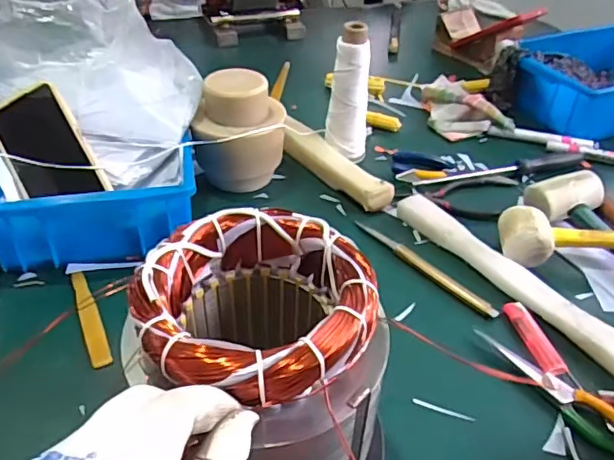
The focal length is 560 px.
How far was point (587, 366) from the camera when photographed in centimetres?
48.8

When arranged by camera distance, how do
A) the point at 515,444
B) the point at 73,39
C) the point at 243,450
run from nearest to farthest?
the point at 243,450 → the point at 515,444 → the point at 73,39

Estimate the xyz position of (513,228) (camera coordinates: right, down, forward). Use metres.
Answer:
(0.212, -0.002, 0.572)

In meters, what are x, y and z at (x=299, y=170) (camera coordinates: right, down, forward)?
(-0.009, -0.075, 0.703)

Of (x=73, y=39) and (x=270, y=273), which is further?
(x=73, y=39)

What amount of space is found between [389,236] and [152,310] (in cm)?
37.2

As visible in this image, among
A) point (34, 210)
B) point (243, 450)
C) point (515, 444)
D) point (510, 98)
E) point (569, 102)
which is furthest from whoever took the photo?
point (510, 98)

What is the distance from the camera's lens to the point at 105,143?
22.96 inches

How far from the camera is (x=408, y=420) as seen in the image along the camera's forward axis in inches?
16.88

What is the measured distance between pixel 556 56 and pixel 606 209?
15.44 inches

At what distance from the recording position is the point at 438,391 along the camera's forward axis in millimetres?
450

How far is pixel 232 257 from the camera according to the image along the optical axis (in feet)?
1.171

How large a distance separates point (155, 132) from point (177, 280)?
1.035 feet

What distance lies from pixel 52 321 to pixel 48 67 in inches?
10.62

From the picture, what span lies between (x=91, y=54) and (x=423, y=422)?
48.9cm

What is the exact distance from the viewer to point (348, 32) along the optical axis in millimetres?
654

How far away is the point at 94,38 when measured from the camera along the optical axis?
59.3 centimetres

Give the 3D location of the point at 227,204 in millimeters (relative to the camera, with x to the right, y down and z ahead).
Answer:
(-94, -31, 659)

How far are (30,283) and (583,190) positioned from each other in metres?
0.590

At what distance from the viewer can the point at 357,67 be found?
66.1cm

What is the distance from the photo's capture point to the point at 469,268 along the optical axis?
57.7 cm

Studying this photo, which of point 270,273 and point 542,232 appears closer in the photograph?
point 270,273

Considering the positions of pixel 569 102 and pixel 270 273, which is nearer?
pixel 270 273
